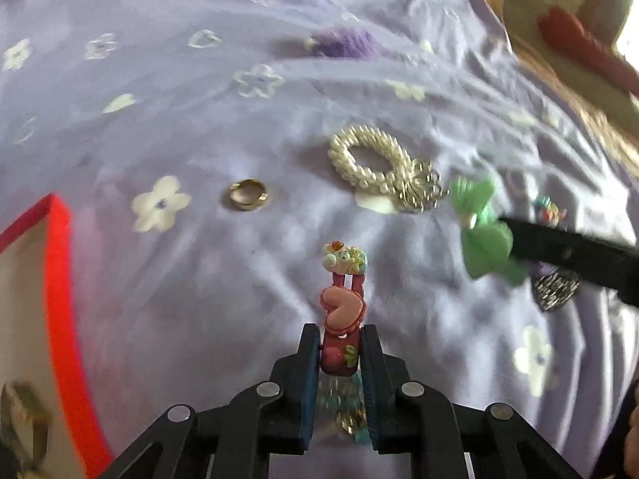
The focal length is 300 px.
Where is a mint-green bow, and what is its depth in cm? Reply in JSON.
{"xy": [485, 239], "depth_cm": 10.6}
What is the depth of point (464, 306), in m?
0.155
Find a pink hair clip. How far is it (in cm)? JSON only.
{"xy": [345, 307], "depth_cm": 11.7}
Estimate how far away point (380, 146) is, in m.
0.205
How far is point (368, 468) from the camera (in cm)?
10.6
